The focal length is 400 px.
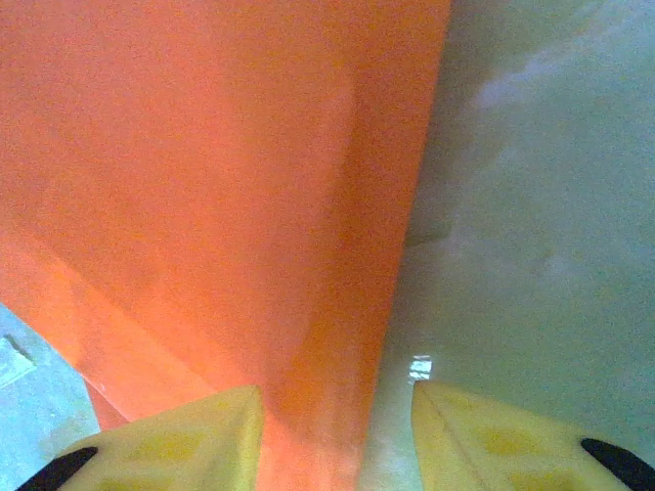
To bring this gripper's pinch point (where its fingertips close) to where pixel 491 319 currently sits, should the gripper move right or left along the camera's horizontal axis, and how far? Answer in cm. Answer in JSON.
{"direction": "right", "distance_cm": 3.4}

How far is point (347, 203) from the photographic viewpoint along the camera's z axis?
0.10 m

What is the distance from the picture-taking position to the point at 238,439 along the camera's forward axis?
0.07 metres

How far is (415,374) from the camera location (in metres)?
0.10

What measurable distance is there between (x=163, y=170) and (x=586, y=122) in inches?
4.50

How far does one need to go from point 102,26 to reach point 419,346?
136 millimetres

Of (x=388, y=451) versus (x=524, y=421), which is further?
(x=388, y=451)

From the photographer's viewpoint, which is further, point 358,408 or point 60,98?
point 60,98

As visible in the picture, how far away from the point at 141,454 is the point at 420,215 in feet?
0.23

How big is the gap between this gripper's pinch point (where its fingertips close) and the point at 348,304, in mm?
25

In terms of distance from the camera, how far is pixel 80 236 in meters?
0.16

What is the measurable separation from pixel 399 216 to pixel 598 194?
0.128 feet

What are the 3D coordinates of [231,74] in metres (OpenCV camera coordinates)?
(-0.026, -0.046, 0.105)

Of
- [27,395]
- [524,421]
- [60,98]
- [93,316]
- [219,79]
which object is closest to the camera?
[524,421]

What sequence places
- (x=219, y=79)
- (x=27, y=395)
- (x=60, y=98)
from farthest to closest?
(x=27, y=395)
(x=60, y=98)
(x=219, y=79)

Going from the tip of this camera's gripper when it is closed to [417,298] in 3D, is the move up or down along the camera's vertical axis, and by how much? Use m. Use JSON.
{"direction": "up", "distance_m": 0.024}

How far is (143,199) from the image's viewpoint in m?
0.14

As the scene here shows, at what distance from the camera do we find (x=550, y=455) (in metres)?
0.06

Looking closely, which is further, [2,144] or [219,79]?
[2,144]

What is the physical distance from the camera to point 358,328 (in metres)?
0.11

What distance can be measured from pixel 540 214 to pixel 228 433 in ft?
0.23

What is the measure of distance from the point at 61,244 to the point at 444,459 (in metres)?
0.17

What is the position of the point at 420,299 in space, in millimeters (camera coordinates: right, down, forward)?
(21, 13, 95)

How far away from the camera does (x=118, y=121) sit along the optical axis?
0.432ft

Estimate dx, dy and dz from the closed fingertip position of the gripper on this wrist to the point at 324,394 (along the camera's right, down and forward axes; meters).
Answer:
(-0.003, 0.007, 0.024)

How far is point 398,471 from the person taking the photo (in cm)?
11.1

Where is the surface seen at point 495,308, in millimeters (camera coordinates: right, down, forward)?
(36, 14, 87)
